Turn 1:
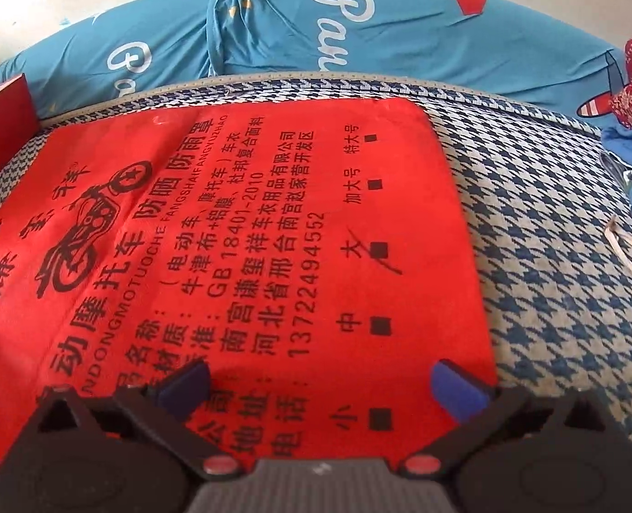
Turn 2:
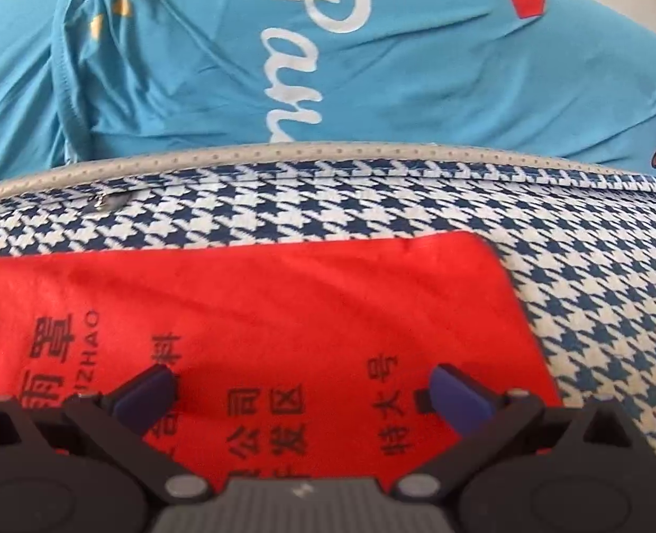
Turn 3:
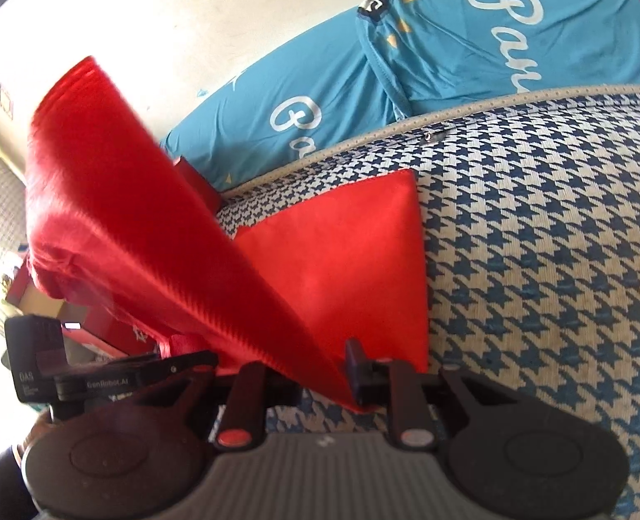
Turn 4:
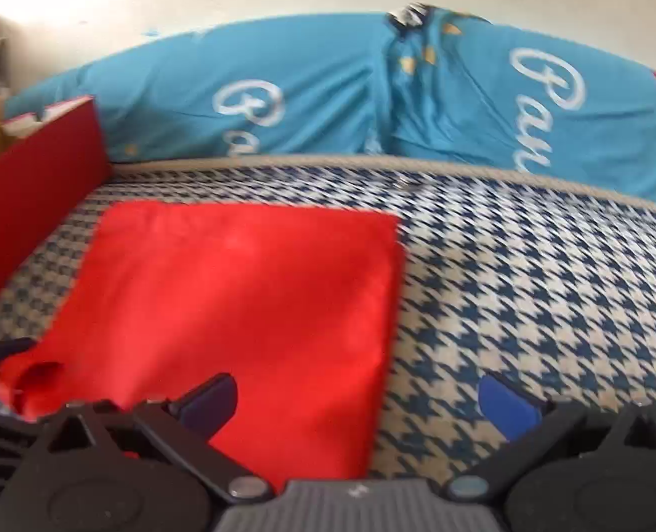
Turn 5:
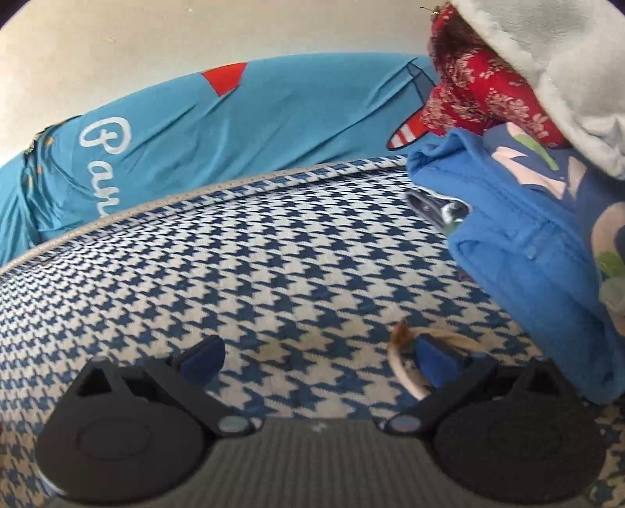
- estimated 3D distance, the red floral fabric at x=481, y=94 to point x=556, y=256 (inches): 6.3
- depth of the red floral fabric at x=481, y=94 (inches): 7.6
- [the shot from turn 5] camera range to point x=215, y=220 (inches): 11.0
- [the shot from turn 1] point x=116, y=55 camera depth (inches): 15.5
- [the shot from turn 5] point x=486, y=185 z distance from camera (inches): 7.1
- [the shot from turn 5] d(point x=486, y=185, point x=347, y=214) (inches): 5.0
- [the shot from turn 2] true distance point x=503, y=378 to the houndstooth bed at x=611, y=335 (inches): 3.6
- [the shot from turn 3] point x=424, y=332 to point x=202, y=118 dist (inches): 19.5
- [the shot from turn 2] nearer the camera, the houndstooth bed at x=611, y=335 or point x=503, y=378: point x=503, y=378
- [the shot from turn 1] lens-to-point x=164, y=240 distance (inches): 8.4
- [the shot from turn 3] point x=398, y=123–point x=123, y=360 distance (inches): 14.0
